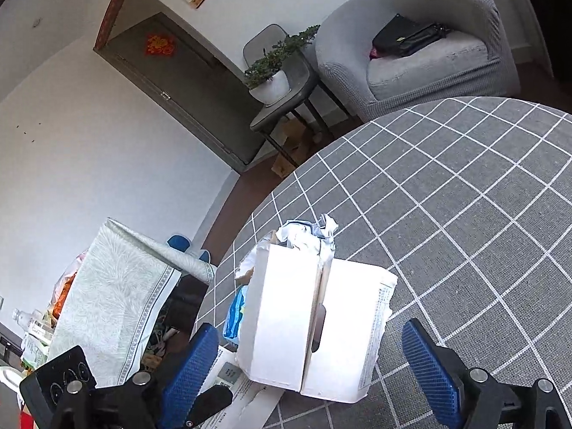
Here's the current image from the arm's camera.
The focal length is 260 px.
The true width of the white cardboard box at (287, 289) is 7.7 cm.
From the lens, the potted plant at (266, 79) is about 109.5 cm away.
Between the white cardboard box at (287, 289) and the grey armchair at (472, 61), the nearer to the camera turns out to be the white cardboard box.
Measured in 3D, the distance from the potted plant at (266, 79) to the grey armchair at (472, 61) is 94.7 cm.
